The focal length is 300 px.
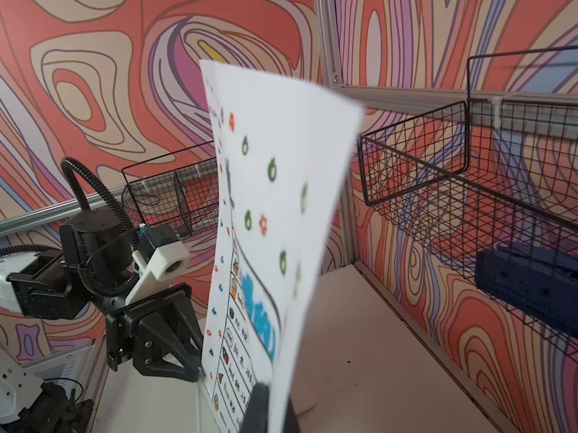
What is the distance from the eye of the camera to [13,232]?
69.4 cm

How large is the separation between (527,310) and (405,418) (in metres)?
0.40

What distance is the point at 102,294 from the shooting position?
0.33 m

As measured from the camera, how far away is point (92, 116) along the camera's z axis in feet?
2.18

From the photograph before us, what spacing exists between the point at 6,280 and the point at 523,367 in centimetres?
73.0

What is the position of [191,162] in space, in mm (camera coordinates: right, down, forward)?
(-246, -126, 756)

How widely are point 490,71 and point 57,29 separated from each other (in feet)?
2.53

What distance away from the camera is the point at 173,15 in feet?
2.12

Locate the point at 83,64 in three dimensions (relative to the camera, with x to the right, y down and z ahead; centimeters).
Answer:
(-43.6, -30.0, 62.8)

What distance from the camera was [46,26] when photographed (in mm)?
590

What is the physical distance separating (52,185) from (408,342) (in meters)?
0.87

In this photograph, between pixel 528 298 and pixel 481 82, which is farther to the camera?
pixel 481 82

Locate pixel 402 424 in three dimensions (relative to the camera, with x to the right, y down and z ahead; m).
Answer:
(0.191, 0.330, 0.522)

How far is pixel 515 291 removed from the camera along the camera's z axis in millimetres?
230

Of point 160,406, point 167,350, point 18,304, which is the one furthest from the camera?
point 160,406

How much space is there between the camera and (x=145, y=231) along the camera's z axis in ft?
1.04

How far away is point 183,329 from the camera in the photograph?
0.33m

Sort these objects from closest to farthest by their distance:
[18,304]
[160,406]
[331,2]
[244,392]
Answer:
1. [244,392]
2. [18,304]
3. [160,406]
4. [331,2]

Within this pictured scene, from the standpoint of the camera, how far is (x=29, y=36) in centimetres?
58.8

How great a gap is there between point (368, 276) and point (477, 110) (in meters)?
0.57

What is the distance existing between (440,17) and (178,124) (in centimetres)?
55.4

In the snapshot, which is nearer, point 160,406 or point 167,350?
point 167,350

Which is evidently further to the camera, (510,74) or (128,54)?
(128,54)
